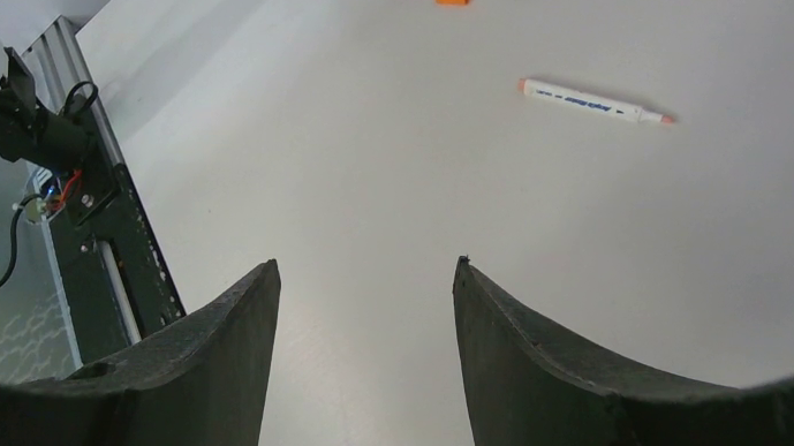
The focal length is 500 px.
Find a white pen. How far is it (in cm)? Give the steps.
Position in the image: (538, 90)
Edge pixels: (518, 84), (671, 123)
Size in pixels = √((671 − 518)² + (123 − 84)²) = 158 px
True size ≈ 11.1 cm
Depth = focal length × true size ÷ size in pixels = 500 × 11.1 ÷ 158 = 35.1 cm
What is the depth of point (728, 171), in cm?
31.3
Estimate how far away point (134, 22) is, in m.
0.674
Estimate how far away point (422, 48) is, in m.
0.450
